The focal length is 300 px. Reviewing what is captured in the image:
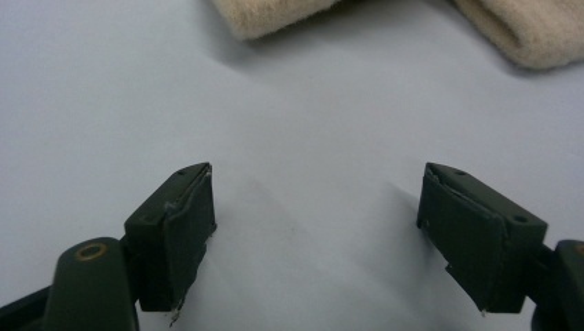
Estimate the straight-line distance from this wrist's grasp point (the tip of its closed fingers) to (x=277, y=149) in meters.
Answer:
0.025

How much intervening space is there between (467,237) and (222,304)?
0.077m

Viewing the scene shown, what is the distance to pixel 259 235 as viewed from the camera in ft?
0.359

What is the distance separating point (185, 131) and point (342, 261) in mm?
84

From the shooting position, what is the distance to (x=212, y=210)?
0.334 ft

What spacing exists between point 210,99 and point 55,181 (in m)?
0.071

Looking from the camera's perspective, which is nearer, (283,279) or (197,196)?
(197,196)

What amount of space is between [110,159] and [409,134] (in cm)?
12.7

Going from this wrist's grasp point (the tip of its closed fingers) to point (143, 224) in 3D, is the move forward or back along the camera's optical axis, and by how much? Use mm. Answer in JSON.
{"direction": "back", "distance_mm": 49}

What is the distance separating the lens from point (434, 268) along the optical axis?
0.104 meters

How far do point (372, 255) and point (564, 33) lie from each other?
13.4 centimetres

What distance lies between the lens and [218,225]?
0.111 m

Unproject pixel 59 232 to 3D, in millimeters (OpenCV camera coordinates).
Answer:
(-86, 25, 111)

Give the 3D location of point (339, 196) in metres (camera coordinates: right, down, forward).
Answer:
(0.019, 0.012, 0.116)

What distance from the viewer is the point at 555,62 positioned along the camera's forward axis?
138mm

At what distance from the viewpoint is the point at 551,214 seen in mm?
113

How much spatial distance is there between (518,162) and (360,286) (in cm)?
8.6

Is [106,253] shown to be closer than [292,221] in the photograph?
Yes

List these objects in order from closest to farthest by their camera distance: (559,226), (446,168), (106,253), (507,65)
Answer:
(106,253) < (446,168) < (559,226) < (507,65)

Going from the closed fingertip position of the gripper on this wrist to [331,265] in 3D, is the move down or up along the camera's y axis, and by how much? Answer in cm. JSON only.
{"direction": "down", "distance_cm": 2.6}

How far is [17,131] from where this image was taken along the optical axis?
13.1cm

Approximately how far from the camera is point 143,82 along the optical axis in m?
0.143

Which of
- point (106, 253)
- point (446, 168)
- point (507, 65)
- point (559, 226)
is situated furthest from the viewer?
point (507, 65)

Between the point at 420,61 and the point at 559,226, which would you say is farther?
the point at 420,61

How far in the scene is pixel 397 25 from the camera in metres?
0.160

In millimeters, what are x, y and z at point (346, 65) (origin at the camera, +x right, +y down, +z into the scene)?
(27, -50, 147)

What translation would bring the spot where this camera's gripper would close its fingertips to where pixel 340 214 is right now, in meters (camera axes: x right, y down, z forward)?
(0.010, 0.010, 0.001)
